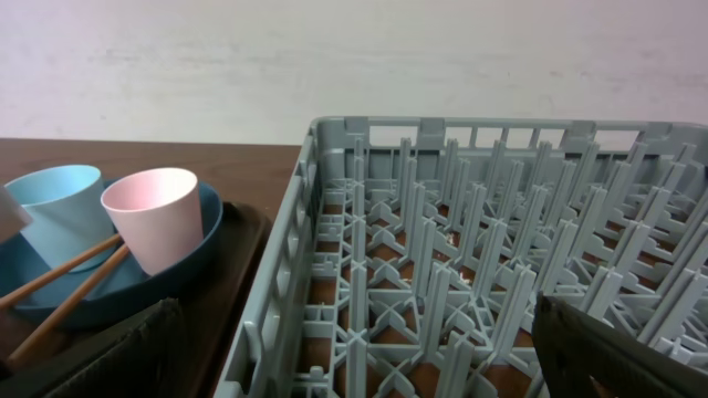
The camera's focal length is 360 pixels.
camera to the surface at (366, 107) distance pls Answer: 57.4 centimeters
Out of the surface at (170, 27) and the surface at (655, 134), which is closer in? Answer: The surface at (655, 134)
Quick one: depth of the surface at (323, 56)? Answer: 54.0 centimeters
Tell me the distance from the viewpoint to the surface at (135, 231). Answer: 29.1 centimeters
Depth to the surface at (568, 300), please. Answer: 31.0 centimeters
Tell me the distance between the camera and the surface at (184, 66). Answer: 55.9 centimeters
